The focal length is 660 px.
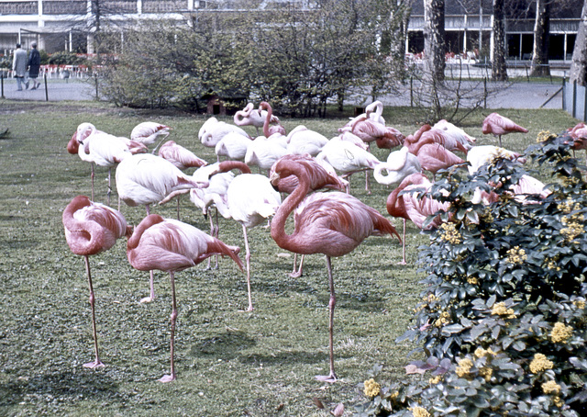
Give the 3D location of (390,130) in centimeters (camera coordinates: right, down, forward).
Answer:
(133, -107, 905)

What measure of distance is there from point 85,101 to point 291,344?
18.1 meters

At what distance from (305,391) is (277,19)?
13.6m

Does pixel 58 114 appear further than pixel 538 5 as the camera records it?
No

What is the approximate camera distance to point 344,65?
15.4 metres

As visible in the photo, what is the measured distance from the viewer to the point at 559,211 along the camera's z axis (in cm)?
267

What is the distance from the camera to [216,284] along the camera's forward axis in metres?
5.32

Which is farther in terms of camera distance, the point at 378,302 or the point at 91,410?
the point at 378,302

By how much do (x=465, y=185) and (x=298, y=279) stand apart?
2.95m

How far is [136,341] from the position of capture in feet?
13.7

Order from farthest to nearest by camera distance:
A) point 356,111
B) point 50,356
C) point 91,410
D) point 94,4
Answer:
point 94,4 > point 356,111 > point 50,356 > point 91,410

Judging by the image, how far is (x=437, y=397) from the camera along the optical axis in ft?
6.97

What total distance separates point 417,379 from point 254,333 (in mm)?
1192

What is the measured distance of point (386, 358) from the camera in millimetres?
3898

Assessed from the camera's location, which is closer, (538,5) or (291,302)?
(291,302)

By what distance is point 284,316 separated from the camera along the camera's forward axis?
461 centimetres

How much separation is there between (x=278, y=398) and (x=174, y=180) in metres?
2.61

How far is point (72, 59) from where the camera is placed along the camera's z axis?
30281 mm

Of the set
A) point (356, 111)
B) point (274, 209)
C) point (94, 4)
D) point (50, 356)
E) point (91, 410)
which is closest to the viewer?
point (91, 410)

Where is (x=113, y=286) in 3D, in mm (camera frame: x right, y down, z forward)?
(-1434, 617, 5223)

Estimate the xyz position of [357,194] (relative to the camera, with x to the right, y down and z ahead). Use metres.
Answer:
(0.82, -0.18, 8.48)

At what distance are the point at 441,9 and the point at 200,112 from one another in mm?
6622

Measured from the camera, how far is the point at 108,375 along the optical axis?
12.2 feet
